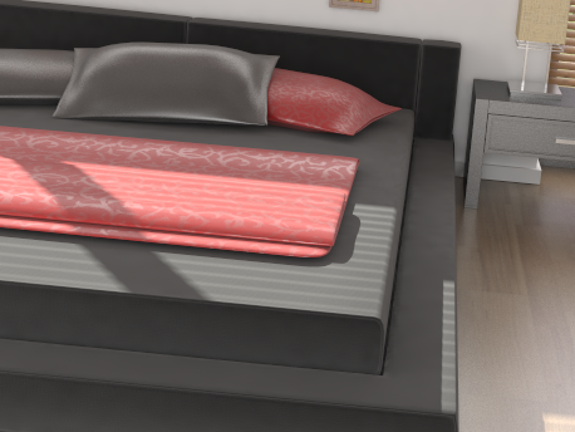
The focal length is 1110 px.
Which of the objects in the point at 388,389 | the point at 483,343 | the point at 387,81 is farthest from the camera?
the point at 387,81

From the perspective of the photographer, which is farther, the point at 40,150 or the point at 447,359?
the point at 40,150

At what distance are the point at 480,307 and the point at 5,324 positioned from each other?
1396 mm

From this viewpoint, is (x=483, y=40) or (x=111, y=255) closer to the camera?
(x=111, y=255)

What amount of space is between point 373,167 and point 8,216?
46.1 inches

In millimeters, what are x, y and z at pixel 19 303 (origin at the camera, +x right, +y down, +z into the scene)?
(-558, 179, 2449)

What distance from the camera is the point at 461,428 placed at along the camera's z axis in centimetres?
256

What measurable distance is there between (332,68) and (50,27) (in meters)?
1.11

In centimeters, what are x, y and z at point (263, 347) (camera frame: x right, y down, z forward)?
(-5, 27, 240)

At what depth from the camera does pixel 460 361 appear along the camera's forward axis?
2.90m

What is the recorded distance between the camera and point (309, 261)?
8.70ft

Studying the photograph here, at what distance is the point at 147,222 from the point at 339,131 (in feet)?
3.84

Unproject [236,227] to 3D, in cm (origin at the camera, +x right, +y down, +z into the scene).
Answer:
(-12, 3, 273)

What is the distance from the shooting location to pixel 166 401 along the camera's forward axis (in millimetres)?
2297

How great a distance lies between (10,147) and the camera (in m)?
3.34

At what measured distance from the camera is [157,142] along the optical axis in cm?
343

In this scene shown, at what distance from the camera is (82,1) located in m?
4.59

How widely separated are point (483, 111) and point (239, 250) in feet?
5.53

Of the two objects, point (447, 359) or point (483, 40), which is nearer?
point (447, 359)

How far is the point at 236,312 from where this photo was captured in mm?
2391

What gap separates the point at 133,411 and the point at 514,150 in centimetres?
220

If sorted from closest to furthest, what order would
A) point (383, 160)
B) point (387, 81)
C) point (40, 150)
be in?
point (40, 150) < point (383, 160) < point (387, 81)

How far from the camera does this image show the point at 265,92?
12.8ft
